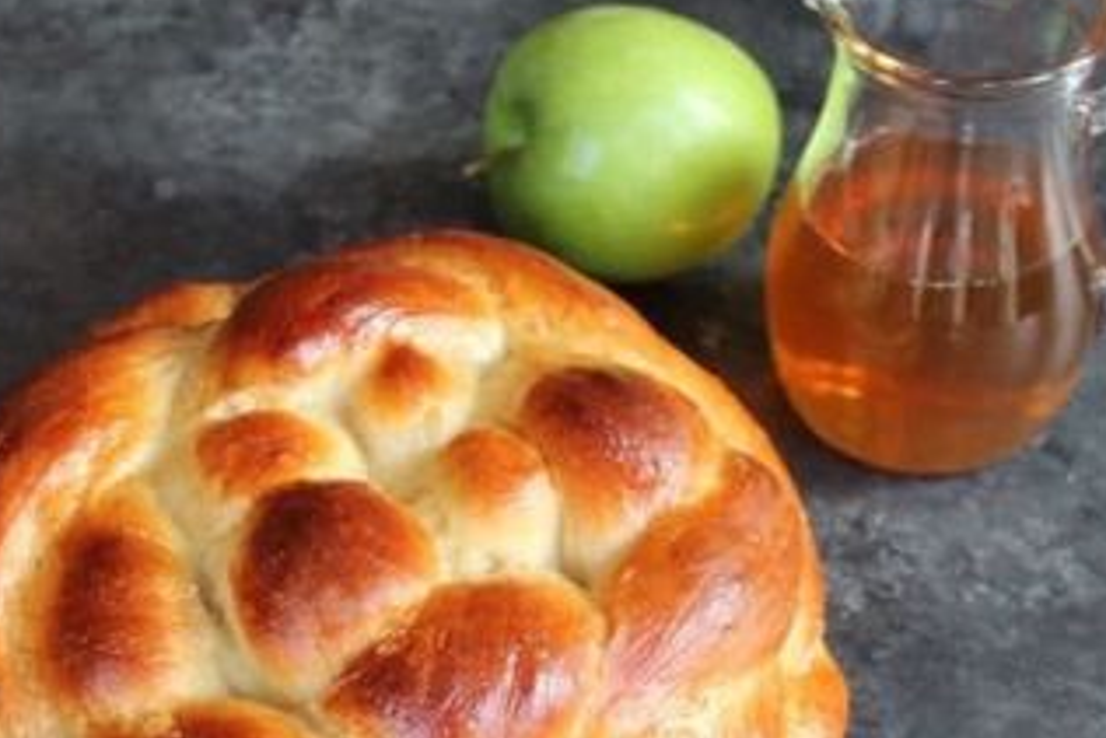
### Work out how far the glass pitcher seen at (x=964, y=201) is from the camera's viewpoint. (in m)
0.894 m.

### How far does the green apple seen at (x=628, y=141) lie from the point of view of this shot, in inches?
37.7 in.

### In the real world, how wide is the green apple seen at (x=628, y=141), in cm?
7.8 cm.

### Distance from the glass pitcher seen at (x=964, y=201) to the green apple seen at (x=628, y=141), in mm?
105 mm.

